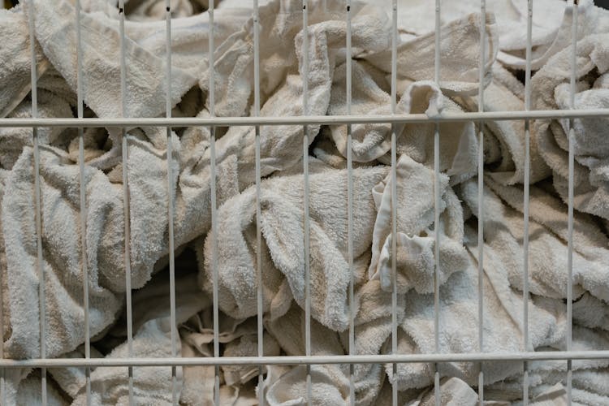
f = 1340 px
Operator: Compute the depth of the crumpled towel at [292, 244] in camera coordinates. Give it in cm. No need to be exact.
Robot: about 147 centimeters
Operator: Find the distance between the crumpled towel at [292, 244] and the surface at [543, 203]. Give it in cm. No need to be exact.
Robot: about 31 centimeters
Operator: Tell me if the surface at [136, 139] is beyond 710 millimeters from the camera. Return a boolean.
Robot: true
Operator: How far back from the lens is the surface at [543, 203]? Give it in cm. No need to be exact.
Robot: about 155 centimeters
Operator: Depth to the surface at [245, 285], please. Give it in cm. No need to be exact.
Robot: about 148 centimeters
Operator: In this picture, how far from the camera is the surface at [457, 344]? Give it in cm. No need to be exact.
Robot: about 149 centimeters
